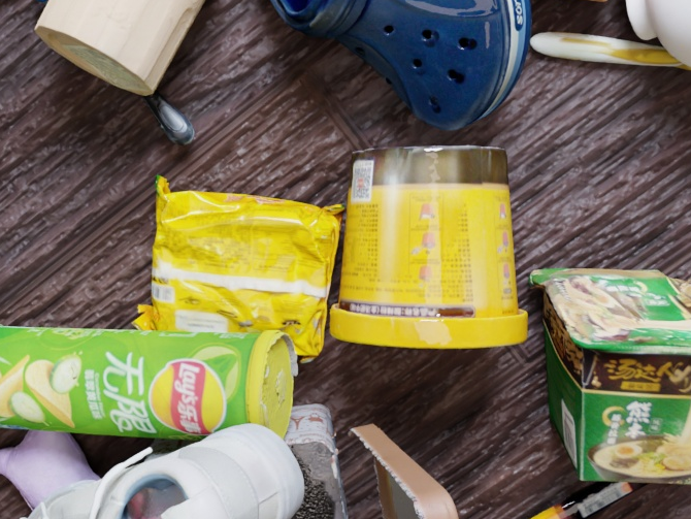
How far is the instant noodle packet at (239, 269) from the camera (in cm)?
62.1
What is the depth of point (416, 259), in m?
0.519
